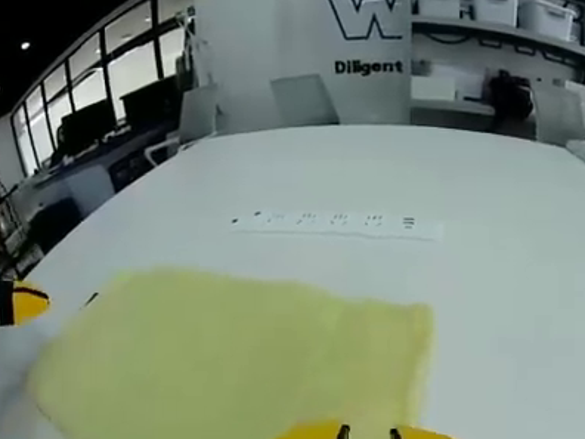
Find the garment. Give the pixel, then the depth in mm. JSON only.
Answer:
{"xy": [238, 373], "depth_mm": 198}

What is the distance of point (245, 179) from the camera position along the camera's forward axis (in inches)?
22.81

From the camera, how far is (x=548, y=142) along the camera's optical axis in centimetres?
107.7

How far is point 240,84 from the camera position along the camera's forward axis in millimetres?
2436

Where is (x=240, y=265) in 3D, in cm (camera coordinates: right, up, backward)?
(-5.7, -4.7, -32.9)

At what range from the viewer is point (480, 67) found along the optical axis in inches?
75.24

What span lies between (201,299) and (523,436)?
28.7 cm

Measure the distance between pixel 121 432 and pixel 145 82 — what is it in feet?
13.451

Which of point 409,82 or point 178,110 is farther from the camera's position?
point 178,110

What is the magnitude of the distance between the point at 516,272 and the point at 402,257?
0.390 ft

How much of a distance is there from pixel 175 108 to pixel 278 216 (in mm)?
2350

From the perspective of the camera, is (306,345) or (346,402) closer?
(346,402)

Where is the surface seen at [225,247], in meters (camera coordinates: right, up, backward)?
(-0.082, -0.031, -0.370)

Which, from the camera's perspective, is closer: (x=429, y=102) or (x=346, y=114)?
(x=429, y=102)

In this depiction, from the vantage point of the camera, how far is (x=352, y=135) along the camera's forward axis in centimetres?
76.7

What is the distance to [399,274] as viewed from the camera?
273 millimetres

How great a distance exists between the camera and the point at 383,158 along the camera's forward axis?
0.575 meters

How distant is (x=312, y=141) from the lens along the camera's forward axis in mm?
763
